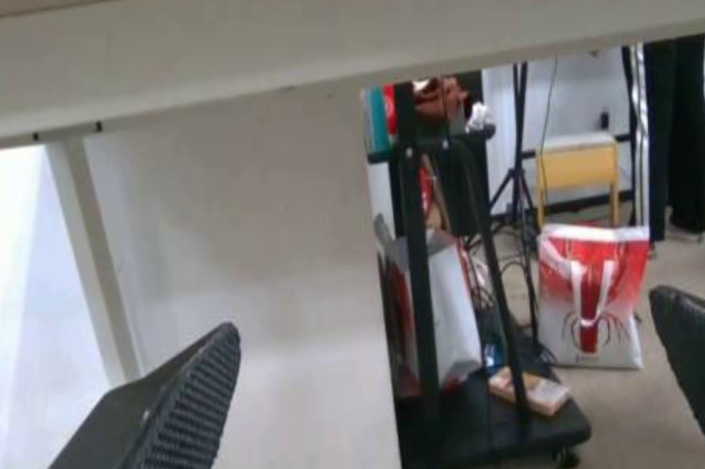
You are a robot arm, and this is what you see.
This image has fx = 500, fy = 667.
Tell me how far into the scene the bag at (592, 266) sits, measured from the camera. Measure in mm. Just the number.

1385

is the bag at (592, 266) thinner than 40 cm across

Yes

